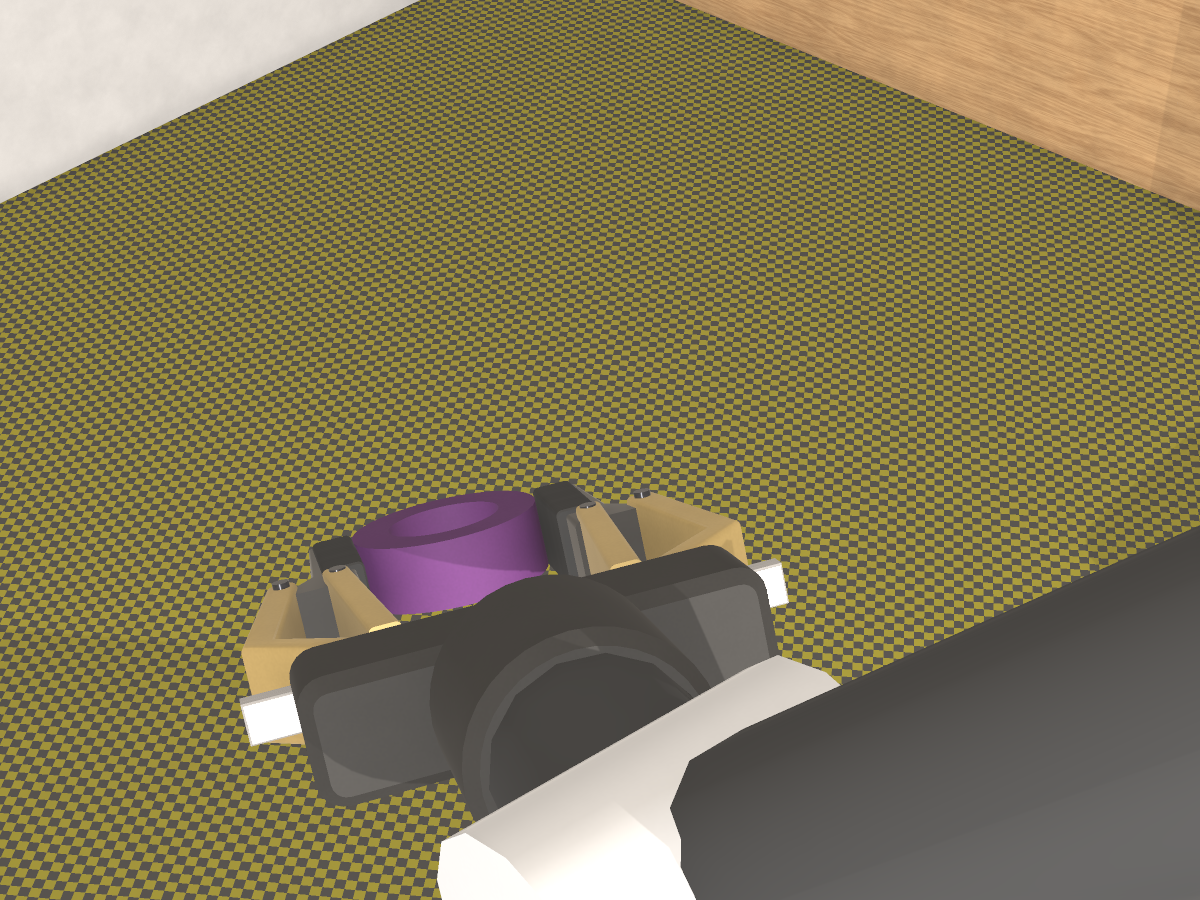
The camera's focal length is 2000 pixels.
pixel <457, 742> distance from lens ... 39 cm.
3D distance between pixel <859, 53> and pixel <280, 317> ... 106 cm.
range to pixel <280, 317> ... 273 cm.
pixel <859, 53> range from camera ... 318 cm.
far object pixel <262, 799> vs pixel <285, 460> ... Pixel <285, 460>.
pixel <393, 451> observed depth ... 250 cm.
